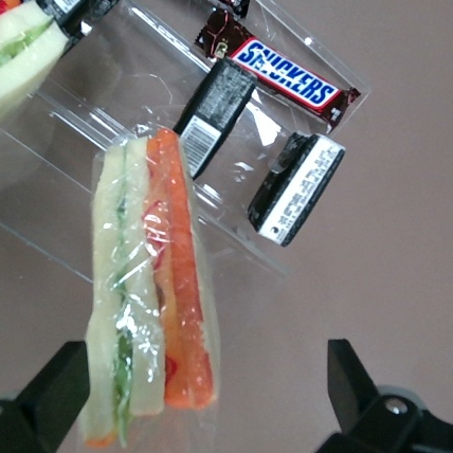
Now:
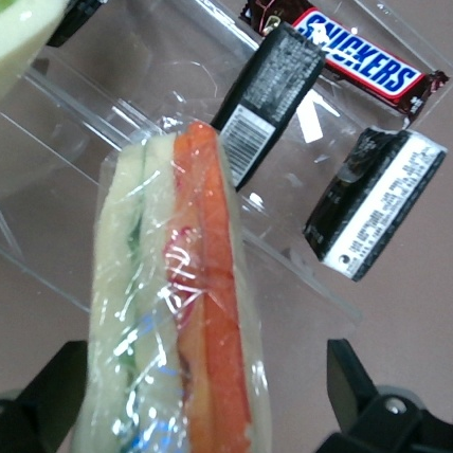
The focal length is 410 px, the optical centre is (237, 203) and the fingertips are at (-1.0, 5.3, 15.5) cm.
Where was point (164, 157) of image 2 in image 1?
[140, 154]
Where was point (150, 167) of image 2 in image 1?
[130, 161]
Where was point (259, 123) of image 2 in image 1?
[209, 129]
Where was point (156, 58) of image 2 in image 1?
[124, 74]
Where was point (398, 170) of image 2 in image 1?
[311, 163]
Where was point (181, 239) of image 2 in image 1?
[154, 209]
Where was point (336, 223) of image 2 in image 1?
[268, 203]
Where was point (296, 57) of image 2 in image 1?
[235, 81]
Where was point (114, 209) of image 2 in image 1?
[104, 191]
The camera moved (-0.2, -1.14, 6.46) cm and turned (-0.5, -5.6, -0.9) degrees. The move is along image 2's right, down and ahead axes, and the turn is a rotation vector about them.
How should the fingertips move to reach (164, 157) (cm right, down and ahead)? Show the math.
Same point in image 1: (140, 154)
Lens distortion: small
Corrected for the turn = (140, 154) rotated by (0.5, 5.6, 0.9) degrees = (182, 150)
Disparity in x = 182 - 164 = 18 px
Pixels from centre = 182 - 237 = -55 px
Depth = (focal length · move right - pixels from centre · move ahead) / disparity = (410 · (-0.2) - (-55) · 6.46) / 18 = (-82 - (-355.3)) / 18 = 273.3 / 18 = 15.2 cm
Right of the camera = (x - centre x) · depth / focal length = (164 - 237) · 15.2 / 410 = -2.7 cm
Down from the camera = (y - centre y) · depth / focal length = (157 - 203) · 15.2 / 410 = -1.7 cm
Offset = (right, down, depth) - fingertips = (-2.7, -1.7, 15.2) - (-1.0, 5.3, 15.5) = (-1.7, -7.0, -0.3) cm
Between the fingers? no
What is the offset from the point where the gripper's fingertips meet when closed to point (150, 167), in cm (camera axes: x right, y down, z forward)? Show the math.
Same point in image 1: (130, 161)
Lens distortion: small
Corrected for the turn = (130, 161) rotated by (0.5, 5.6, 0.9) degrees = (172, 157)
Disparity in x = 172 - 150 = 22 px
Pixels from centre = 172 - 237 = -65 px
Depth = (focal length · move right - pixels from centre · move ahead) / disparity = (410 · (-0.2) - (-65) · 6.46) / 22 = (-82 - (-419.9)) / 22 = 337.9 / 22 = 15.4 cm
Right of the camera = (x - centre x) · depth / focal length = (150 - 237) · 15.4 / 410 = -3.3 cm
Down from the camera = (y - centre y) · depth / focal length = (167 - 203) · 15.4 / 410 = -1.4 cm
Offset = (right, down, depth) - fingertips = (-3.3, -1.4, 15.4) - (-1.0, 5.3, 15.5) = (-2.3, -6.7, -0.1) cm
Between the fingers? no
